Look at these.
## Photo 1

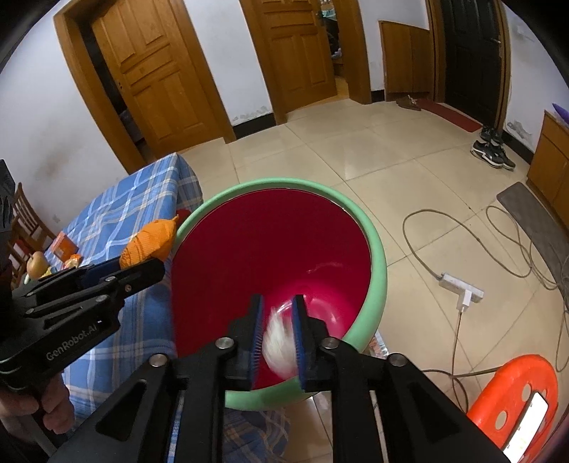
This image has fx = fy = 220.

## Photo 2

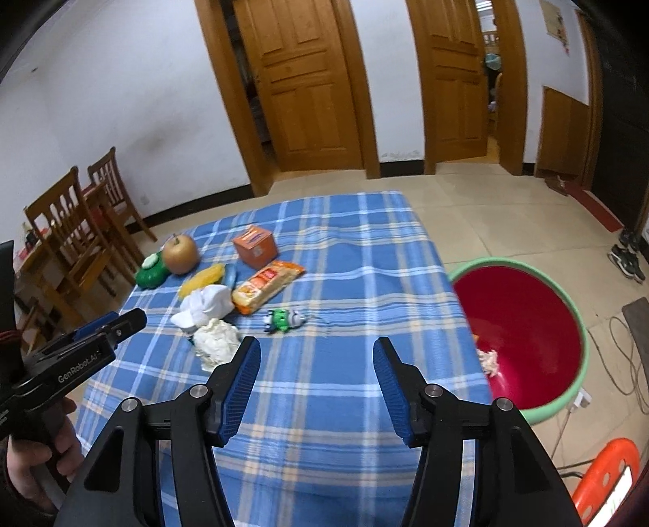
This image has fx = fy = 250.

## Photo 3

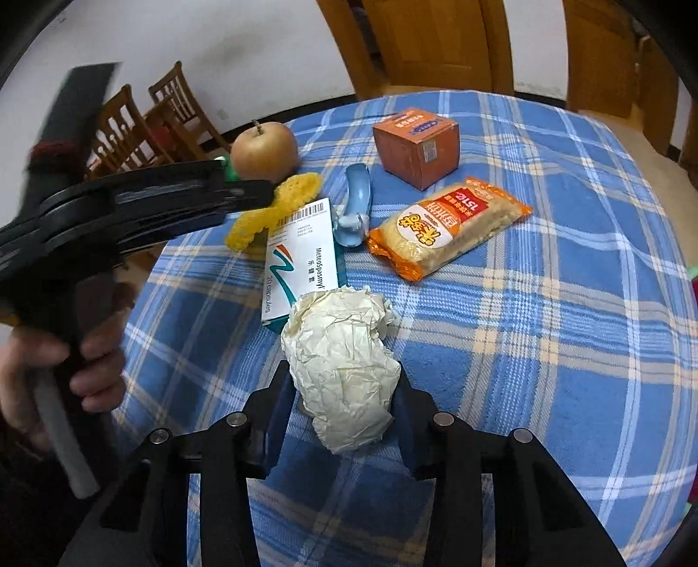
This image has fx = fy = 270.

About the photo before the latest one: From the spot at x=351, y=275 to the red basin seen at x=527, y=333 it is 1 ft.
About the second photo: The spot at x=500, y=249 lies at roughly 3 ft from the camera.
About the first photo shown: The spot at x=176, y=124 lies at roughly 5 ft from the camera.
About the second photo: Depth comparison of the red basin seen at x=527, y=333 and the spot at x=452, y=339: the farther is the red basin seen at x=527, y=333.
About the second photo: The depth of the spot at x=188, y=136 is 5 ft.
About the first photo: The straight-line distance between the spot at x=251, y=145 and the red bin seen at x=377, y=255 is 5 ft.
